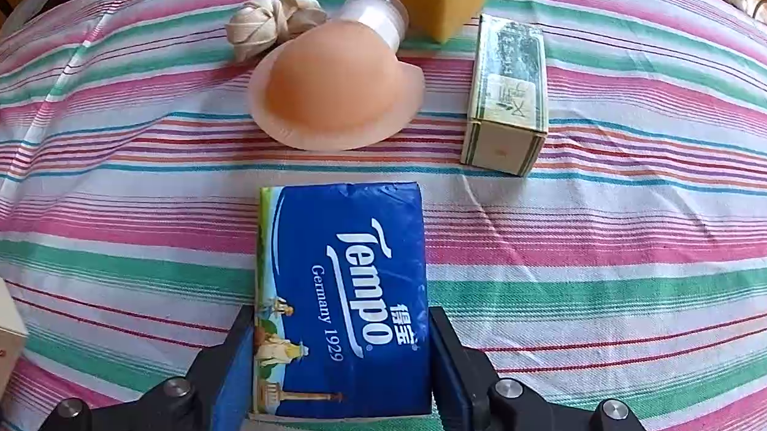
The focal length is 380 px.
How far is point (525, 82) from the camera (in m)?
0.130
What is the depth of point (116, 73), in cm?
21.6
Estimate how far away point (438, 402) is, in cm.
9.3
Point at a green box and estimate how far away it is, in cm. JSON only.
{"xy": [504, 137], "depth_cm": 12.8}
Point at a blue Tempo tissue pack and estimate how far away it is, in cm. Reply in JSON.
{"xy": [341, 303], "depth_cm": 10.4}
